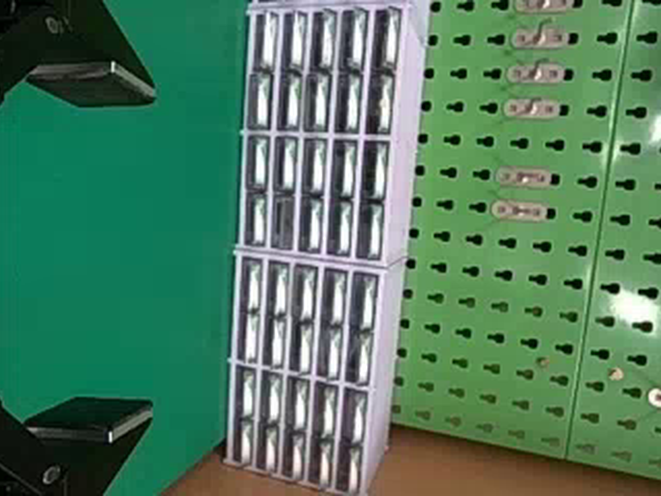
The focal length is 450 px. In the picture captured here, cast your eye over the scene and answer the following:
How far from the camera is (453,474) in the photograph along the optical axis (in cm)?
67.0

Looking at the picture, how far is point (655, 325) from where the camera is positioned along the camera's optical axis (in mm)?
595

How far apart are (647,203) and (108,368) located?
0.702m

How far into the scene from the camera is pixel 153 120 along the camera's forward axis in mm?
493

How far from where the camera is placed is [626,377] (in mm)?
614

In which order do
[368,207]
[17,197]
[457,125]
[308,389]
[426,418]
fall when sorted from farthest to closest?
[426,418], [457,125], [308,389], [368,207], [17,197]

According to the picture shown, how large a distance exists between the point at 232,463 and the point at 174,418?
0.540ft

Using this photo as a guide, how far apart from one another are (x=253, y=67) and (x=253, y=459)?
0.557m

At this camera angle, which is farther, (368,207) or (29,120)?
(368,207)

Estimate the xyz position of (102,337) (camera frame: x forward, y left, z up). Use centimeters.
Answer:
(45.5, 22.5, -8.9)

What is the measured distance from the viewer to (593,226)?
61.4cm

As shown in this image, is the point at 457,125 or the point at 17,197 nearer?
the point at 17,197

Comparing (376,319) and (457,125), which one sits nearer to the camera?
(376,319)

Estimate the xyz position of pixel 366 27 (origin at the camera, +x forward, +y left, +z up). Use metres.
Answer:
(0.554, -0.046, 0.274)

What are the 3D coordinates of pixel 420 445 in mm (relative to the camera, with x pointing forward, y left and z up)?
(738, -152, -333)

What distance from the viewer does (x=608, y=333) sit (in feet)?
2.027

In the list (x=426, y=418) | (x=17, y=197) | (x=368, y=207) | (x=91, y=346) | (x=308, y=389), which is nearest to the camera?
(x=17, y=197)

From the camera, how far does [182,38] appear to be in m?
0.519

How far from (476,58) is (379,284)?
14.70 inches

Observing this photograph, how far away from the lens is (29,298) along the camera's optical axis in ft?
1.265

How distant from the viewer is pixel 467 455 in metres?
0.709

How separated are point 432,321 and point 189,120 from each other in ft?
1.504

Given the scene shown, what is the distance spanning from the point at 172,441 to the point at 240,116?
0.431 meters
